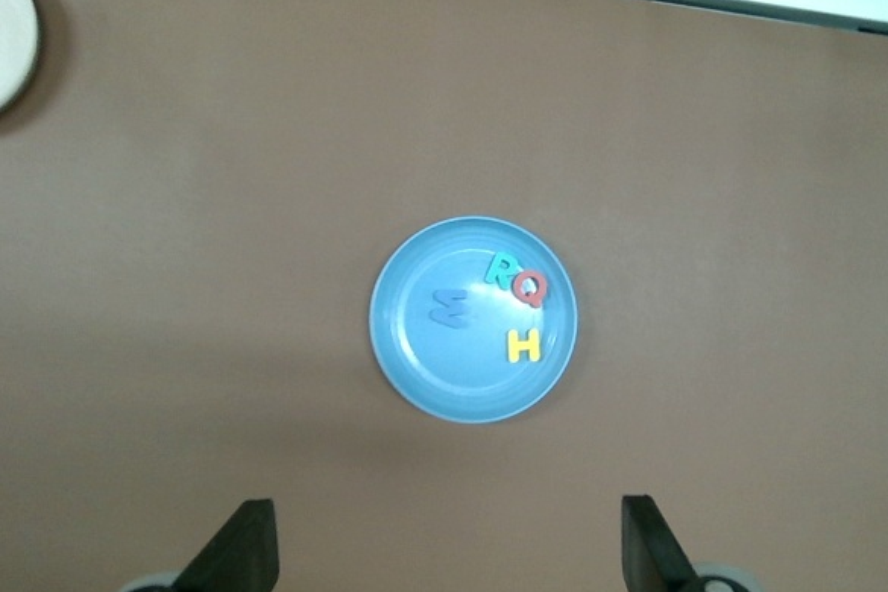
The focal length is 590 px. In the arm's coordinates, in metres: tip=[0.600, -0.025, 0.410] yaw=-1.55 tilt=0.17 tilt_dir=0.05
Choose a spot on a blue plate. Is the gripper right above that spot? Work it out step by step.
Blue plate: pixel (474, 302)
Spot straight below the gripper: (477, 372)
Gap right in the picture ≈ -0.002 m
Gap up in the picture ≈ 0.069 m
Picture right, in the arm's axes = (cos(yaw), sin(yaw)) = (cos(-1.55), sin(-1.55)) = (0.021, -1.000)
Picture up, in the arm's axes = (-sin(yaw), cos(yaw)) = (1.000, 0.021)
Move = gap right × picture right + gap up × picture up = -0.002 × (0.021, -1.000) + 0.069 × (1.000, 0.021) = (0.069, 0.003) m
Goal = tip + move = (0.600, -0.025) + (0.069, 0.003) = (0.669, -0.022) m
Distance to move = √(0.069² + 0.003²) = 0.069 m
Lined up (within 0.02 m)? 0.069 ≥ 0.02, so no
